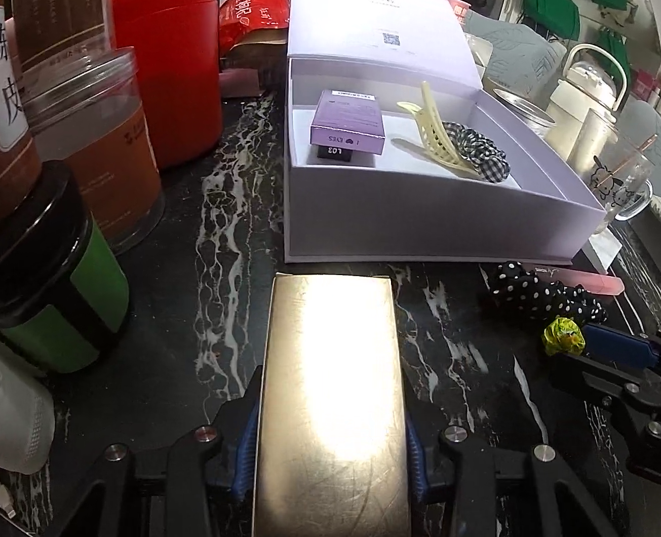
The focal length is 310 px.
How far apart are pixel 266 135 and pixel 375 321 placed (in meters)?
0.21

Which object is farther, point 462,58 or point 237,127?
point 462,58

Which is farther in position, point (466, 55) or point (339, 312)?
point (466, 55)

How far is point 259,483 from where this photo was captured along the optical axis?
6.9 centimetres

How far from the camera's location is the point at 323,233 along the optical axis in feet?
0.49

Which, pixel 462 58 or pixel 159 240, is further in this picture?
pixel 462 58

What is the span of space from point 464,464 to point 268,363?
64 millimetres

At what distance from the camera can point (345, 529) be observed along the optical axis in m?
0.06

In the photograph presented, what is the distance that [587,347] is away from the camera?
0.424 ft

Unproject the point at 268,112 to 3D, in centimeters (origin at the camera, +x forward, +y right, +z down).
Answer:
(28.8, -6.3, -16.2)

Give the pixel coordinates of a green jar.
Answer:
(50, 296)

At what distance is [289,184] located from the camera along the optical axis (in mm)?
127

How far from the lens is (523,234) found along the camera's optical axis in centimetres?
16.5

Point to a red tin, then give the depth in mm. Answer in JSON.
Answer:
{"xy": [166, 68], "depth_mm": 150}

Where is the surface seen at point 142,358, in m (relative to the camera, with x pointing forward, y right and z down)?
(0.120, -0.086, 0.040)

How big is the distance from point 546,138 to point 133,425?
1.698 feet

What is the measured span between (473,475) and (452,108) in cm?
36.1

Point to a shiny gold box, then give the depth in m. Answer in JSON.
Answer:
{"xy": [331, 407], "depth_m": 0.083}

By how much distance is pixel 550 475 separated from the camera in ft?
0.16

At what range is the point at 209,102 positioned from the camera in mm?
200
